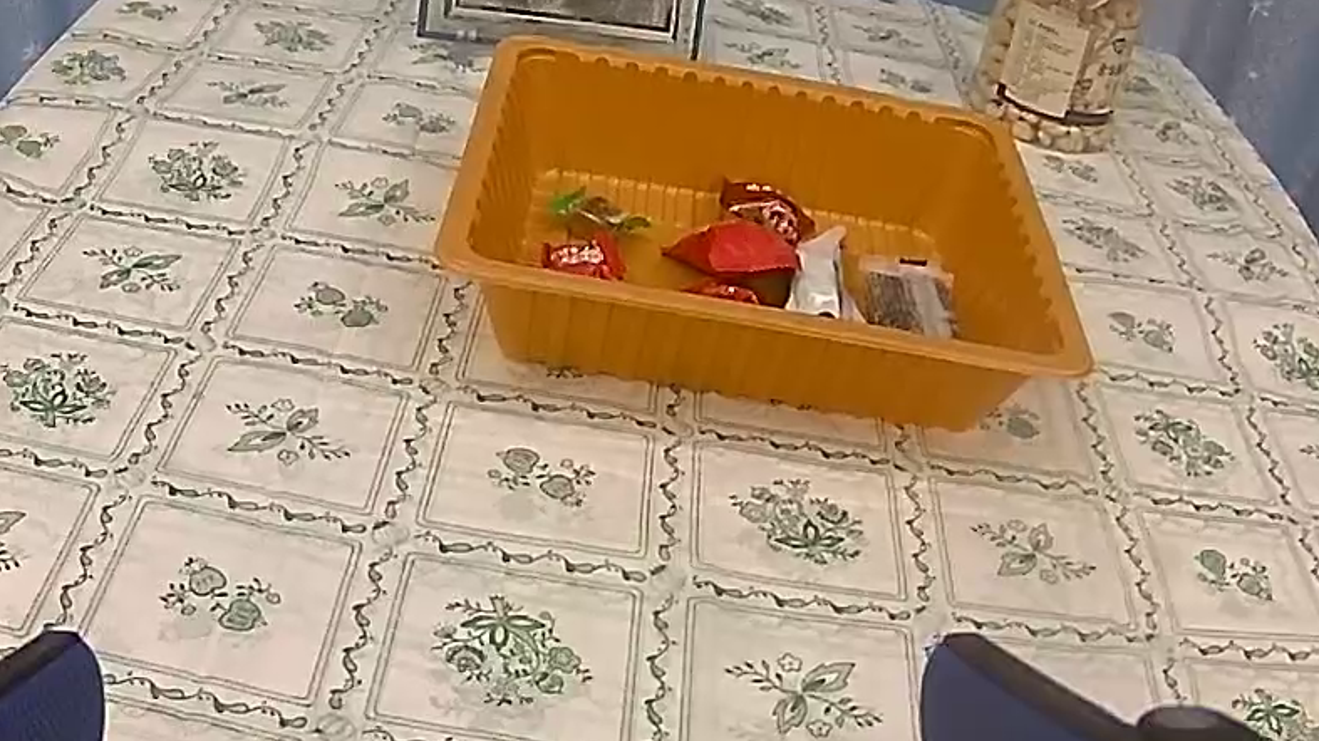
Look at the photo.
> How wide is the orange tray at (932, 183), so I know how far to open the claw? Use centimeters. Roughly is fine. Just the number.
27
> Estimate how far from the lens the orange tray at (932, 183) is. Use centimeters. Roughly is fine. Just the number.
64
